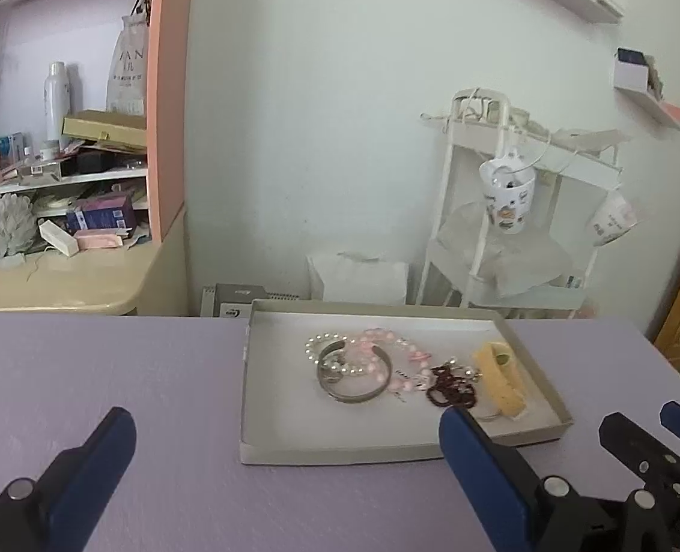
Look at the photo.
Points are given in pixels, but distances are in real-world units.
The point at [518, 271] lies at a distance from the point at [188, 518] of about 0.64 meters.
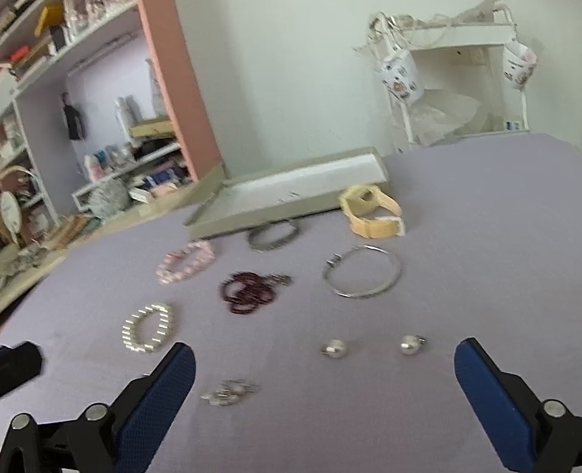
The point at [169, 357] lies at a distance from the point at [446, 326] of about 0.18 meters.
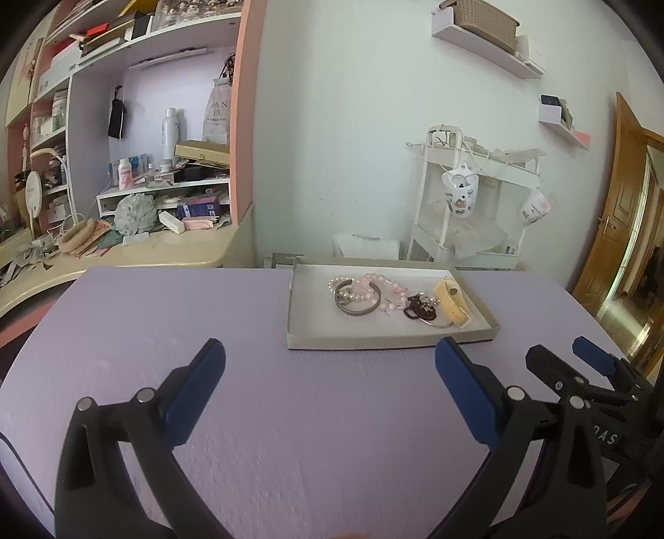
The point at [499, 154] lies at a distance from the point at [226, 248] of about 0.77 meters.
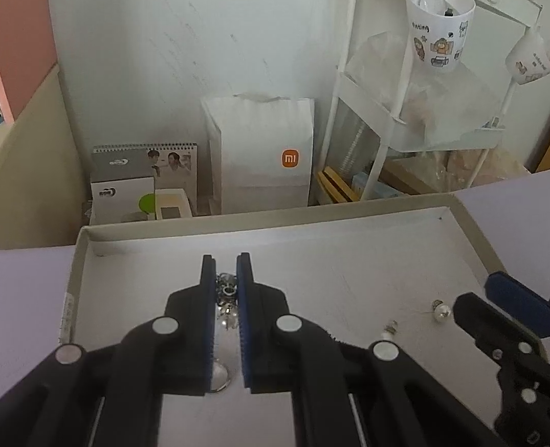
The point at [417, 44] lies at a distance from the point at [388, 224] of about 0.28 meters.
